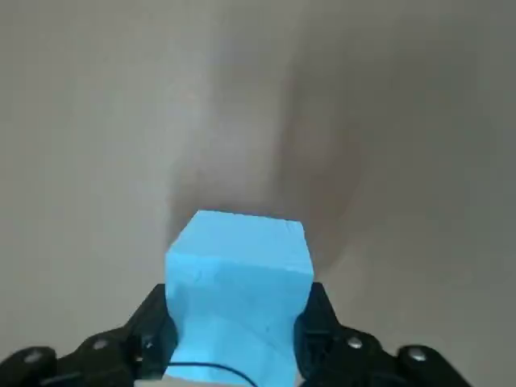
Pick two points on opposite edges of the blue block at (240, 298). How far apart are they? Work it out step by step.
True size ~ 5.3 cm
Edges: (166, 289), (303, 307)
Size in the image = sqrt((303 - 166)**2 + (307 - 289)**2) = 138 px
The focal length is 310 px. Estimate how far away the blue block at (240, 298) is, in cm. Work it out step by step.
Depth = focal length * true size / size in the image = 310 * 5.3 / 138 = 11.9 cm
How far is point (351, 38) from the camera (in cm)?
15.3
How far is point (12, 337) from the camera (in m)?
0.207
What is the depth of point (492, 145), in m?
0.165
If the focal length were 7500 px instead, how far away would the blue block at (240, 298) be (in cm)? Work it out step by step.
Depth = focal length * true size / size in the image = 7500 * 5.3 / 138 = 288.0 cm
